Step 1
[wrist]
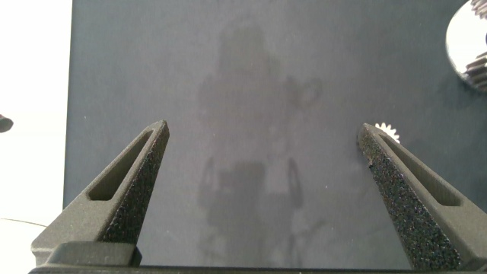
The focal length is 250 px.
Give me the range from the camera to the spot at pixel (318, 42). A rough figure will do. 34 centimetres
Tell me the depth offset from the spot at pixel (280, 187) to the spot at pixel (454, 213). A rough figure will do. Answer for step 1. -25 centimetres
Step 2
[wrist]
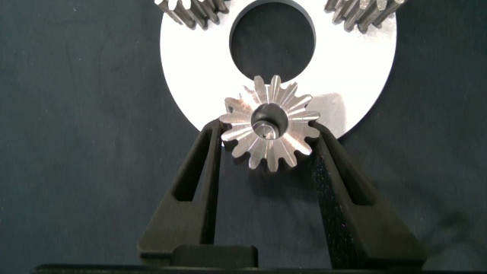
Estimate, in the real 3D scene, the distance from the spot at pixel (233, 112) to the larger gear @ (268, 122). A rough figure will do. 2 centimetres
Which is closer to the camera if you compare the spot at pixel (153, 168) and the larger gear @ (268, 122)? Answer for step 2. the larger gear @ (268, 122)
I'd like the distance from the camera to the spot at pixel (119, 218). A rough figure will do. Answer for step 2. 17 centimetres
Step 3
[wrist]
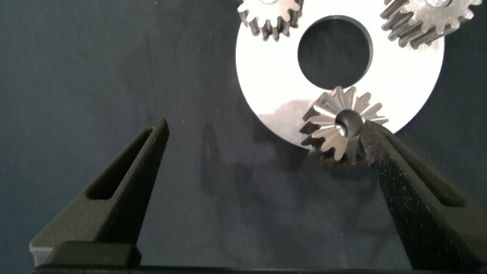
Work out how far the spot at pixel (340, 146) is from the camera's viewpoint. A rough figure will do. 14 centimetres
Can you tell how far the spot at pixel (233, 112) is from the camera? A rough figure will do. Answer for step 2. 11 centimetres
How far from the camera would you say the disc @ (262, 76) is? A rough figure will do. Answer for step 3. 18 centimetres
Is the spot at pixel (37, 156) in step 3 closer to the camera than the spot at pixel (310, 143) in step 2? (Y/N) N
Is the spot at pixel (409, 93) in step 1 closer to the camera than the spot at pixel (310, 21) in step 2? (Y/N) N
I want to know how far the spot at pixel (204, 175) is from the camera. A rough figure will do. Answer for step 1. 33 centimetres
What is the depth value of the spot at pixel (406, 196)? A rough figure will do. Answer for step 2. 15 centimetres
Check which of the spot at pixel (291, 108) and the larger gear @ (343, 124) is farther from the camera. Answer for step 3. the spot at pixel (291, 108)
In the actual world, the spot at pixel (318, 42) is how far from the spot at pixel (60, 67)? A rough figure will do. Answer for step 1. 36 centimetres
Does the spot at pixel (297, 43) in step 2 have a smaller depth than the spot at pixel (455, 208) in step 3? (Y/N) N
